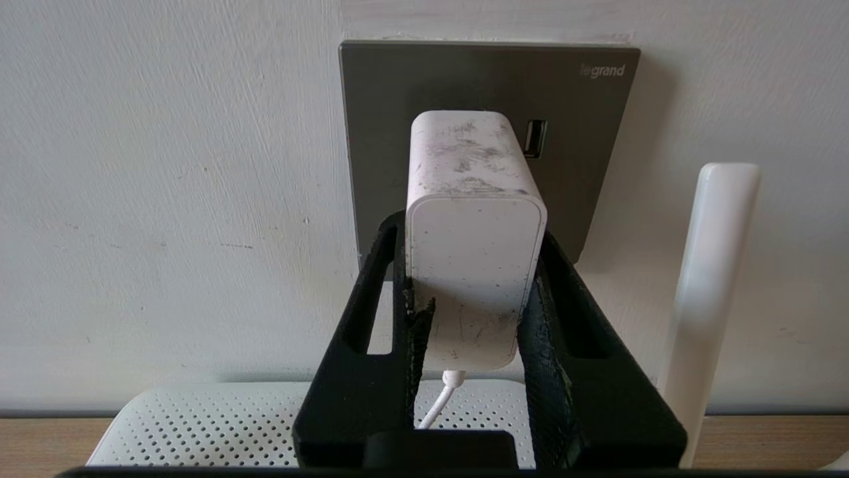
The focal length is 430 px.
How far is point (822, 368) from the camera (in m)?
0.227
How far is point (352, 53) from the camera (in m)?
0.122
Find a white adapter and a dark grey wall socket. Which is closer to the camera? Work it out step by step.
White adapter: pixel (475, 208), depth ≈ 9.0 cm
Dark grey wall socket: pixel (555, 85), depth ≈ 12.8 cm
Comparison: 9.0 < 12.8
Closer: white adapter
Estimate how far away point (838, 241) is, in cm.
18.2
